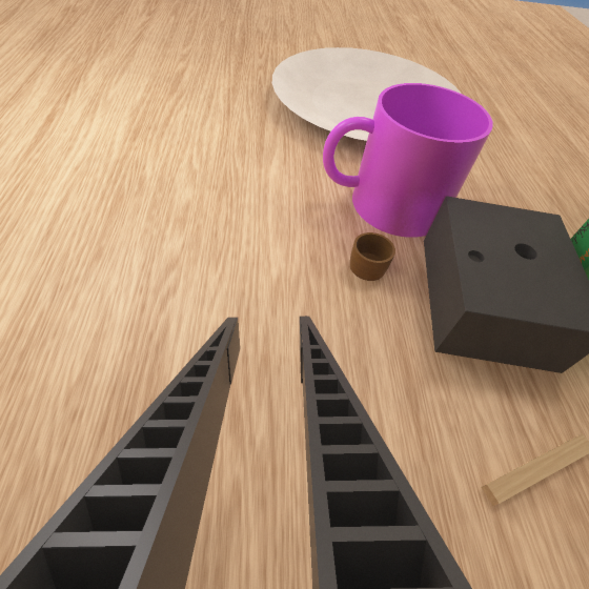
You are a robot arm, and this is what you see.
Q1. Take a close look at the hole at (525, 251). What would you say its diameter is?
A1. 1.6 centimetres

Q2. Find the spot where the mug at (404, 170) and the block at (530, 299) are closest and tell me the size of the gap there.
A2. 0.6 centimetres

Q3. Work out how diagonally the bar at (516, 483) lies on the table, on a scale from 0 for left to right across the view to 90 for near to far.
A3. 23°

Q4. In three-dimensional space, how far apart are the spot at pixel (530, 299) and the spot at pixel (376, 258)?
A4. 11.9 centimetres

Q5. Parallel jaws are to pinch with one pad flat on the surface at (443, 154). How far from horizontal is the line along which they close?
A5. 0°

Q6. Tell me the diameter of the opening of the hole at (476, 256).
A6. 1.1 centimetres

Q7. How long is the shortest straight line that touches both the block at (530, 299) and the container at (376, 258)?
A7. 3.4 centimetres

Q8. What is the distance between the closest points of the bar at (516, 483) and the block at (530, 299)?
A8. 4.7 centimetres

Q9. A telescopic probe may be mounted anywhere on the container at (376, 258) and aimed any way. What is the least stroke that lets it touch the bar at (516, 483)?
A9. 15.7 centimetres

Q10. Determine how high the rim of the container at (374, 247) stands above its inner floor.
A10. 2.1 centimetres

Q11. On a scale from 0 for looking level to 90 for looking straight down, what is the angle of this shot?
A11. 52°

